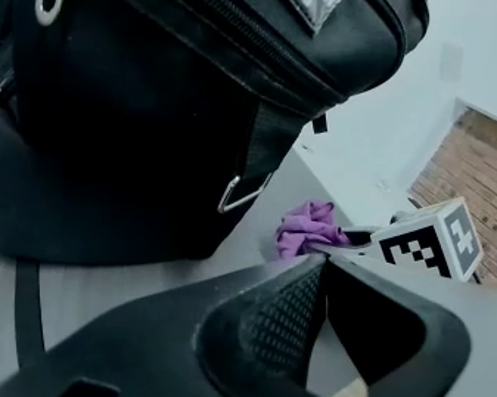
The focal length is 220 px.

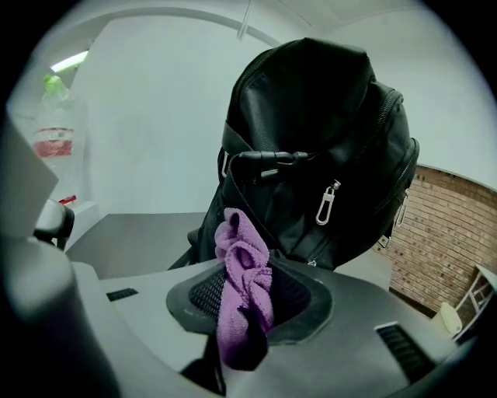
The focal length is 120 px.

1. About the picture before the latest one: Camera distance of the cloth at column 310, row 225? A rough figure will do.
11 inches
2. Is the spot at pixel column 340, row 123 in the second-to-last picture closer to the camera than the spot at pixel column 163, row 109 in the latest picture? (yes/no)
No
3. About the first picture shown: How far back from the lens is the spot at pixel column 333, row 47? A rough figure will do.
3 inches
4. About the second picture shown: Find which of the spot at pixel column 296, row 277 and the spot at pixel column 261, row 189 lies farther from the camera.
The spot at pixel column 261, row 189
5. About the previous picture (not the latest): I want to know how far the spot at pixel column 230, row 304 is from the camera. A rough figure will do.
3 inches
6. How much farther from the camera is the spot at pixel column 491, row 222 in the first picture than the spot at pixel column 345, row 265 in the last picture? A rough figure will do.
17 inches
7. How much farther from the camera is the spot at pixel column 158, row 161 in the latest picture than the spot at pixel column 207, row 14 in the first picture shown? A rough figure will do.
16 inches
